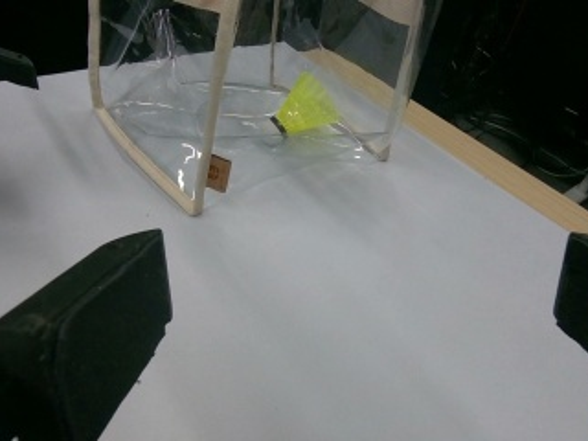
Q1. How far does the bag at pixel x=151, y=101 sit from the point at x=504, y=78? A rough figure will do. (Use "None" if it's out of view.)
A1. about 177 cm

Q2. closest to cam between the point at x=305, y=375 and the point at x=484, y=127?
A2. the point at x=305, y=375

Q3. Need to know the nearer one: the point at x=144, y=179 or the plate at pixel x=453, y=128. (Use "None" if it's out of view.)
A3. None

Q4. Estimate the true distance between the point at x=274, y=245 and the point at x=107, y=142. A rough figure will do.
A4. about 21 cm

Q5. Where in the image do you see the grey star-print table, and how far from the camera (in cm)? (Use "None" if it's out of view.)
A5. None

